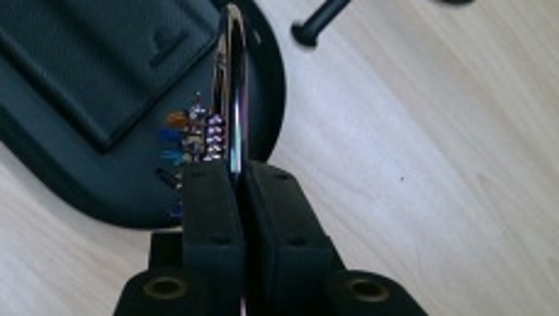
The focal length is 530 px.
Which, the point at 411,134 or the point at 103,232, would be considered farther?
the point at 411,134

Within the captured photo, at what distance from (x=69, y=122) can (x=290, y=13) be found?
0.490ft

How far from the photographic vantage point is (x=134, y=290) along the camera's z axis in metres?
0.069

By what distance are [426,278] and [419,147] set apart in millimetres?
85

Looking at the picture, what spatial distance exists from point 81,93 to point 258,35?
110mm

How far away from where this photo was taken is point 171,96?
1.026 ft

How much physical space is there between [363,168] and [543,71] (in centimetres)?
13.6

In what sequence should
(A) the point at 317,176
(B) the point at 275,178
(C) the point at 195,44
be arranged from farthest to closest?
(A) the point at 317,176 > (C) the point at 195,44 > (B) the point at 275,178

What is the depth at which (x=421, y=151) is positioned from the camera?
35.5 centimetres

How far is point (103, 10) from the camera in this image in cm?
30.3

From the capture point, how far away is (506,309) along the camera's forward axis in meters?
0.371

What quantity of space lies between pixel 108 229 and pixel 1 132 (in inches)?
3.30

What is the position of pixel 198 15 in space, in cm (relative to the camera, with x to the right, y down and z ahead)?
(-4.9, -8.5, 31.5)

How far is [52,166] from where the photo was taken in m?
0.290

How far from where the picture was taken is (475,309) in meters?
0.366

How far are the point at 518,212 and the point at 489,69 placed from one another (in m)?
0.095

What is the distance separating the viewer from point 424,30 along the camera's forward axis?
1.166 ft

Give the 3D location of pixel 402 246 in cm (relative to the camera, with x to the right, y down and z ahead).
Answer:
(7.6, 5.7, 35.2)

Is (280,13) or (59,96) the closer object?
(59,96)

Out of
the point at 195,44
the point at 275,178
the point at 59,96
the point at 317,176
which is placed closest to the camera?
the point at 275,178

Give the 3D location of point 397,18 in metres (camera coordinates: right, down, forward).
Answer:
(0.071, -0.087, 0.351)

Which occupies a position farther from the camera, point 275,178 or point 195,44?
point 195,44

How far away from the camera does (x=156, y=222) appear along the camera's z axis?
12.03 inches
